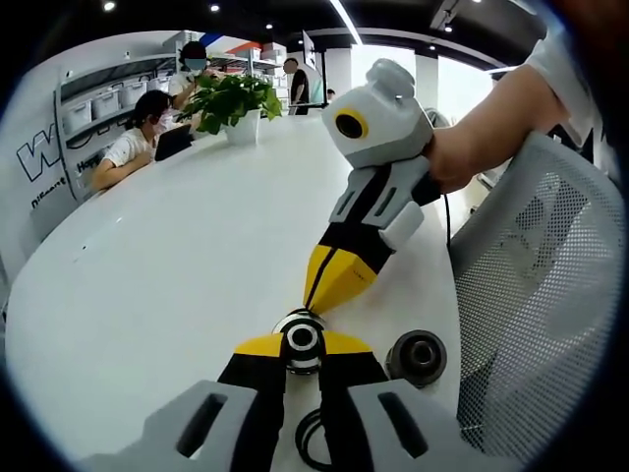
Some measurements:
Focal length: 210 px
**quick q: the spot at pixel [325, 152] farther from cam than the wheel @ [302, 335]? Reply YES or NO.**
YES

**Find the depth of the spot at pixel [422, 266]. Roughly is fine. Don't use digits.**
Nineteen centimetres

**Camera-wise, the spot at pixel [424, 89] or the spot at pixel [311, 262], which is closer?**
The spot at pixel [311, 262]

**Please tell me whether the spot at pixel [412, 264] or the spot at pixel [292, 311] is farther from the camera.**
The spot at pixel [412, 264]

**distance camera the spot at pixel [261, 326]
Roughly is fine. Don't use digits.**
Fifteen centimetres

**Determine the distance from the wheel @ [302, 335] to the spot at pixel [292, 311]. Roughly is fine. Don't use digits.**
Four centimetres

**How far off is the spot at pixel [422, 266] from the spot at pixel [261, 326]? Roughly is fine. Don't use digits.**
Sixteen centimetres

